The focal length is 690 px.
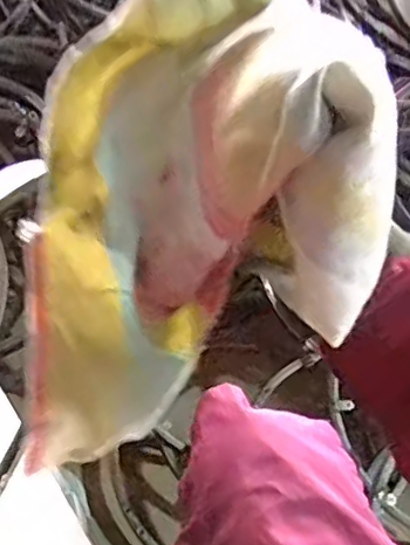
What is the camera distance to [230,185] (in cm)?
22.0

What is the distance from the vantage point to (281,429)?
0.606 metres

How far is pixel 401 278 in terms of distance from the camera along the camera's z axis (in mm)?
325

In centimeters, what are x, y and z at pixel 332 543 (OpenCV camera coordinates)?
(9.9, 21.1, 52.8)

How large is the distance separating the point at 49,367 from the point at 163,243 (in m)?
0.121

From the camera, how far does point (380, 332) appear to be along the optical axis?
33.4 cm

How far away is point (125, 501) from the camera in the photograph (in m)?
0.928

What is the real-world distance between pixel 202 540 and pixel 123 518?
0.373m

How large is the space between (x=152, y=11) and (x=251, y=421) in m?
0.429

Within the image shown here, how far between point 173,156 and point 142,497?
81.0 centimetres

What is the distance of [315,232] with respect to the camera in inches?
8.91

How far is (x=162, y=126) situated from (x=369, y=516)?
429 mm

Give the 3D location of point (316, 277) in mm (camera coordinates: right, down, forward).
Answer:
(38, 2, 238)

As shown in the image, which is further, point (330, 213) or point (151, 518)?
point (151, 518)

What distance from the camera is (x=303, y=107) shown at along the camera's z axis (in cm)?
19.5

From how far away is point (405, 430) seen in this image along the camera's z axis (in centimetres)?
33.7

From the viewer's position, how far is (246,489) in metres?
0.557

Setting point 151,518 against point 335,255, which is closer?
point 335,255

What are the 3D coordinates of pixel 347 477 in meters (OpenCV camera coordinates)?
(0.121, 0.176, 0.585)

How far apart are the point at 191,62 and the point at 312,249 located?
2.97 inches
